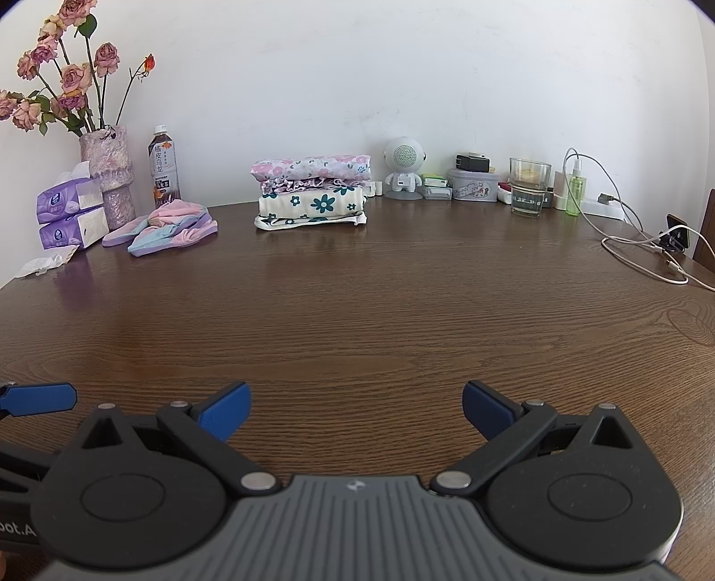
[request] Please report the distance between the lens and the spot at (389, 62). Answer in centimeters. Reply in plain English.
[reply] From where the picture was taken, the spot at (389, 62) is about 58.9 cm away.
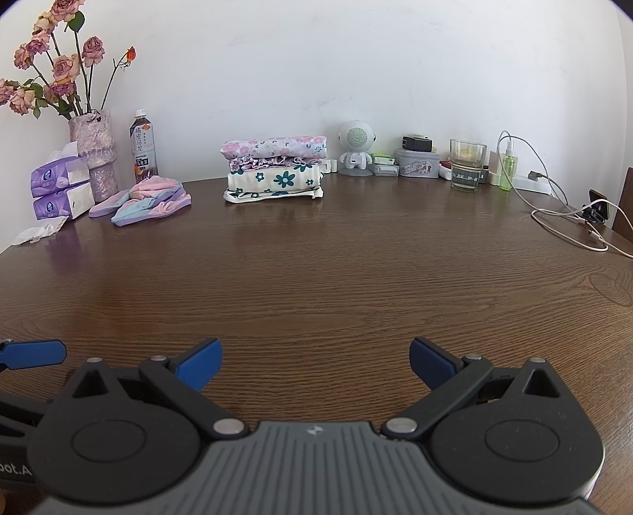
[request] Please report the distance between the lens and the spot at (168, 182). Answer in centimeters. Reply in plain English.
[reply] From where the picture was taken, the spot at (168, 182) is about 55.4 cm away.
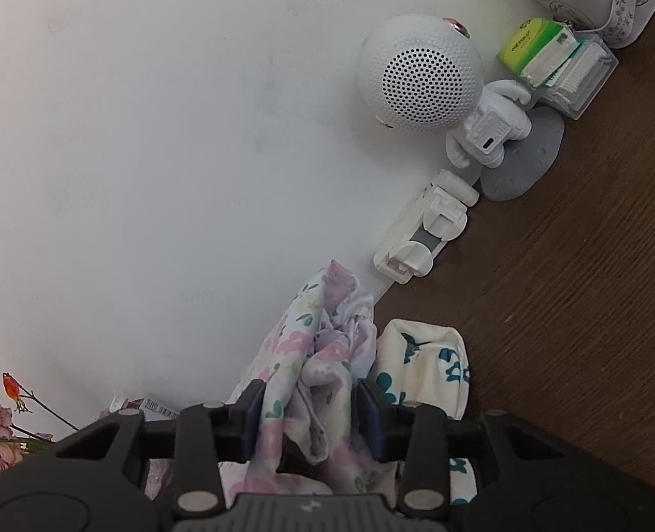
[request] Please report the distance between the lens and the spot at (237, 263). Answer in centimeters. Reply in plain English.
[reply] From where the picture was taken, the spot at (237, 263) is about 36.8 cm away.
